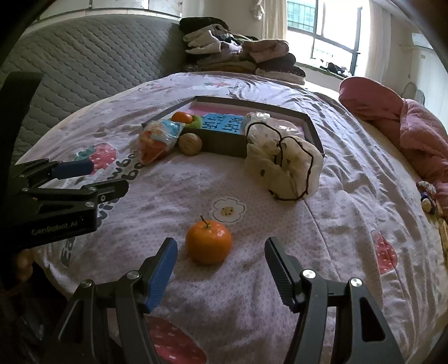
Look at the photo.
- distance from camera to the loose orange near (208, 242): 5 in
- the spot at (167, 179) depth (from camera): 8 in
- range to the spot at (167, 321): 4 in
